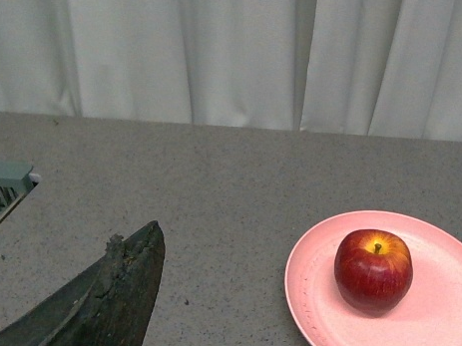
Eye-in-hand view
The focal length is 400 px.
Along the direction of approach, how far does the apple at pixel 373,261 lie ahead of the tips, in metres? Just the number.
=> 0.201
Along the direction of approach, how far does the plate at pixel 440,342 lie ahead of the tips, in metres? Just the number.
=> 0.167
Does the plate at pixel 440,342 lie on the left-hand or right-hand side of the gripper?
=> right
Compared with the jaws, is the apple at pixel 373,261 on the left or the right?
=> right
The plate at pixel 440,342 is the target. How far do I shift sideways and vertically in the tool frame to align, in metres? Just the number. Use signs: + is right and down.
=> (0.137, 0.275)
